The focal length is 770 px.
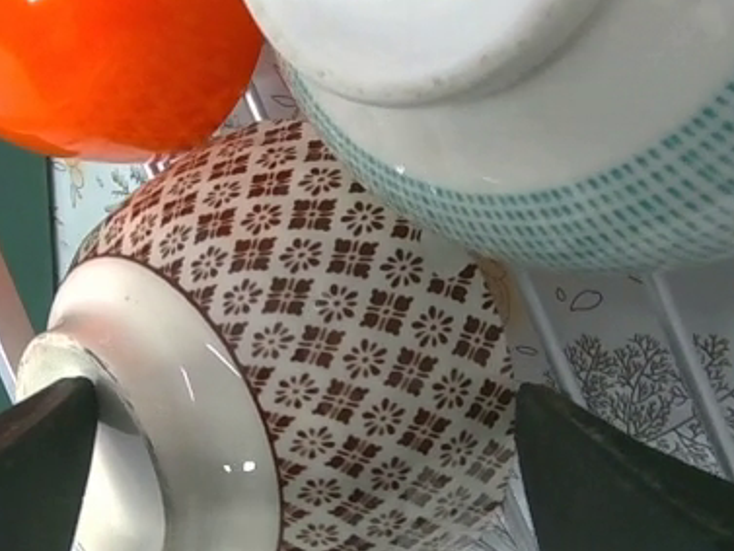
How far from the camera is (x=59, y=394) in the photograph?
0.130m

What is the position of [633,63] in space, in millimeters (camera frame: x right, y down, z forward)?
(26, -21, 79)

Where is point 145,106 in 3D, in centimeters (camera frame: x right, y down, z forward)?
(-4.7, -3.6, 16.1)

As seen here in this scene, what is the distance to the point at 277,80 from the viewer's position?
227 mm

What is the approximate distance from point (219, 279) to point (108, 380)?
0.087ft

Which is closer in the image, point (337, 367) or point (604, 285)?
point (337, 367)

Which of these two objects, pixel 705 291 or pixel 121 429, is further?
pixel 705 291

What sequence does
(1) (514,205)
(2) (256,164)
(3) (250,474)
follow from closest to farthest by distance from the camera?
(1) (514,205), (3) (250,474), (2) (256,164)

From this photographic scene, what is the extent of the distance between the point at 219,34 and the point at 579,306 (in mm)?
104

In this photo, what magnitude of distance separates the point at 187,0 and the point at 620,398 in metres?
0.133

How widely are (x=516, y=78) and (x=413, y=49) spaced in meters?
0.011

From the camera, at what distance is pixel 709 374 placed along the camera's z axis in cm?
17.3

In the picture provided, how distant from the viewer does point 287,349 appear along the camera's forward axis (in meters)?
0.127

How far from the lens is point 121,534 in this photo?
5.46 inches

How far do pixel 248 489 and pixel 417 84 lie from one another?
7.6cm

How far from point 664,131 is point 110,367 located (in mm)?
94

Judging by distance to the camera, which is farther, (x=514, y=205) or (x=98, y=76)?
(x=98, y=76)

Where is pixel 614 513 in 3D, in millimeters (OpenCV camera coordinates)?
(33, 32, 102)

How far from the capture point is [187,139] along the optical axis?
174mm

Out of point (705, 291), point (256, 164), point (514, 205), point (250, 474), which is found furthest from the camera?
point (705, 291)

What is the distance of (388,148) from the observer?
4.00 inches

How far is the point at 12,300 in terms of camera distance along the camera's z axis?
0.185 m

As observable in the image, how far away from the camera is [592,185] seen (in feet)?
0.297
